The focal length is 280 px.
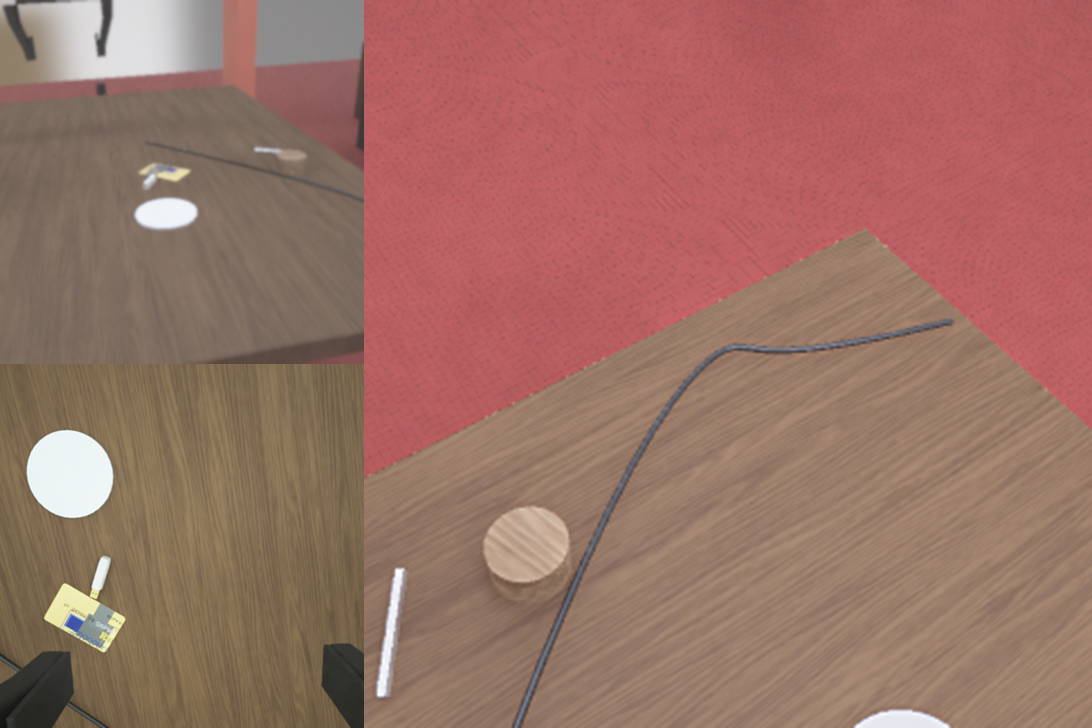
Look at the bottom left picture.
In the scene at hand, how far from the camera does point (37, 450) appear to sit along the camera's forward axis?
1.062ft

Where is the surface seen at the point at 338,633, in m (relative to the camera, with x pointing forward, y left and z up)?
(0.344, -0.197, -0.110)

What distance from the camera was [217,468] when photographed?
0.32 meters

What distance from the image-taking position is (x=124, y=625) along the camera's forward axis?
0.36m

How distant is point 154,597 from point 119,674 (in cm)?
11.3

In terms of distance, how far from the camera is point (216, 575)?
340mm

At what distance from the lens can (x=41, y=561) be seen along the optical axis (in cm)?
34.8

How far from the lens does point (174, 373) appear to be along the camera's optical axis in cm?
30.7

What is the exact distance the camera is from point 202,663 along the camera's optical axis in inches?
14.15

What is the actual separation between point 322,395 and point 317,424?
0.099 feet

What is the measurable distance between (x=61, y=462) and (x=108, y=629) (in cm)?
20.6

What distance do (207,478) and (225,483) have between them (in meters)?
0.02

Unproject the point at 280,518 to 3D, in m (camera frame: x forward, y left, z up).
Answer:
(0.325, -0.115, 0.032)

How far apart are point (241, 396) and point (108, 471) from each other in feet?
0.55

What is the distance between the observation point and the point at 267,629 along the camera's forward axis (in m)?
0.35

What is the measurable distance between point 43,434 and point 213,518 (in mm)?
213

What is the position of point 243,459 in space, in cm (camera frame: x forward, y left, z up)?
(31.7, -7.0, 9.8)

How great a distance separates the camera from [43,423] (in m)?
0.32
